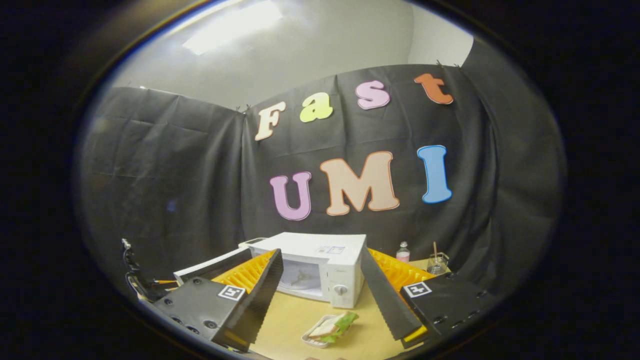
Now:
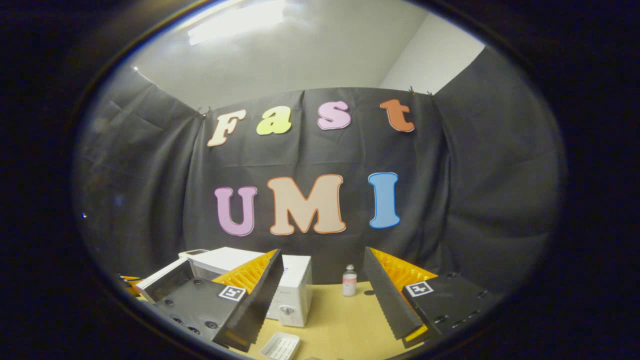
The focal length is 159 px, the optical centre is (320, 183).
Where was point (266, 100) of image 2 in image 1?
[302, 90]
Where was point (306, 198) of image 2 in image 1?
[358, 177]
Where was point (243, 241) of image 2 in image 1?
[301, 224]
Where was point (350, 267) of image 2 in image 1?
[403, 244]
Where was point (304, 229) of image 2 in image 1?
[359, 207]
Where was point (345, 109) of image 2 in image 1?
[381, 87]
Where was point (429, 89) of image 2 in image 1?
[455, 61]
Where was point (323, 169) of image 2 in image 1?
[372, 147]
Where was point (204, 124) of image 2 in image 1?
[246, 121]
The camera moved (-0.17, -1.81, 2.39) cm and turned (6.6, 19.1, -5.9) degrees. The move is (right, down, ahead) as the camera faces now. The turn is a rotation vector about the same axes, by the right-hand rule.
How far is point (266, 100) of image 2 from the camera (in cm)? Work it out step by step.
Match in image 1: (302, 90)
Lens distortion: too large to triangulate
Depth ≈ 92.1 cm
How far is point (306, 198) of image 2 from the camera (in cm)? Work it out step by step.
Match in image 1: (358, 177)
Lens distortion: small
With the camera's turn undone = (358, 177) rotated by (-6.6, -19.1, 5.9) degrees = (304, 197)
Parallax in x = 304 − 306 = -2 px, too small to triangulate
Depth ≈ 74.8 cm
